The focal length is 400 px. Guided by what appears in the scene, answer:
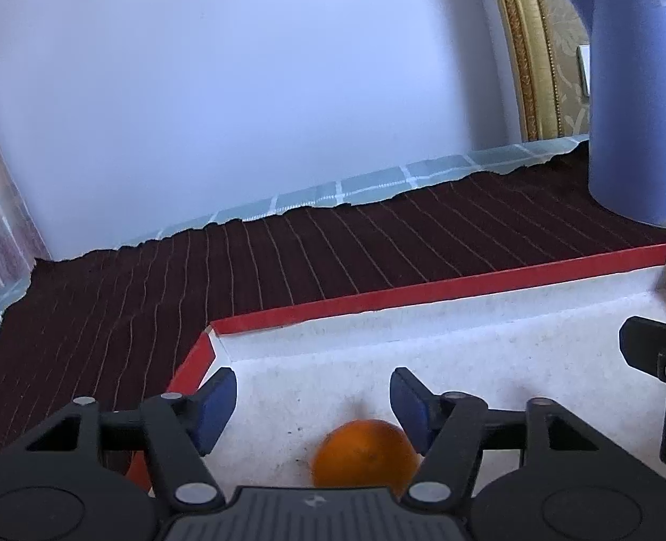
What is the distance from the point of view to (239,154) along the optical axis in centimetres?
77.9

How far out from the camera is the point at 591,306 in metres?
0.21

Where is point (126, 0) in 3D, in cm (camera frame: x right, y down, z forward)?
(-41.9, -56.8, 60.3)

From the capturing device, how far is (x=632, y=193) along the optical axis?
0.28 metres

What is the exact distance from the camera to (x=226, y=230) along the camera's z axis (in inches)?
18.55

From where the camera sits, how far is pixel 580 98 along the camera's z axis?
54.7 centimetres

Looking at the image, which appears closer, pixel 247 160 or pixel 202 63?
pixel 202 63

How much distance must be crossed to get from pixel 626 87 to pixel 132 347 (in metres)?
0.48

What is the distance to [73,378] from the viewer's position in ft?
0.93

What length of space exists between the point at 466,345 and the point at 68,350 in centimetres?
35.5

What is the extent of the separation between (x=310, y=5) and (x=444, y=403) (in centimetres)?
73.3

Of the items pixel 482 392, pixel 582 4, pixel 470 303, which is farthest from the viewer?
pixel 582 4

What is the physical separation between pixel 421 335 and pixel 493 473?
4.03 inches

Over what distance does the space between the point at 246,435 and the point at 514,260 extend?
0.23 m

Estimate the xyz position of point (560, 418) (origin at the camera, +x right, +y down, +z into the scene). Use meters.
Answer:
(0.056, 0.036, 0.081)

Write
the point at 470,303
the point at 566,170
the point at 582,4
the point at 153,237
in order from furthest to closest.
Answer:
the point at 153,237, the point at 566,170, the point at 582,4, the point at 470,303

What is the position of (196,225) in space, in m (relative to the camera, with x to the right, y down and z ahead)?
(-0.191, -0.064, 0.533)

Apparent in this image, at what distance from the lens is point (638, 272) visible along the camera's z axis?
20.6 cm

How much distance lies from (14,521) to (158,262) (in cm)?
43.7

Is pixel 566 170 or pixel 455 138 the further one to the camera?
pixel 455 138

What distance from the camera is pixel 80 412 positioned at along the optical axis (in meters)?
0.08

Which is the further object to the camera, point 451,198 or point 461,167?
point 461,167

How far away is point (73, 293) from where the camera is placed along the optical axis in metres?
0.44
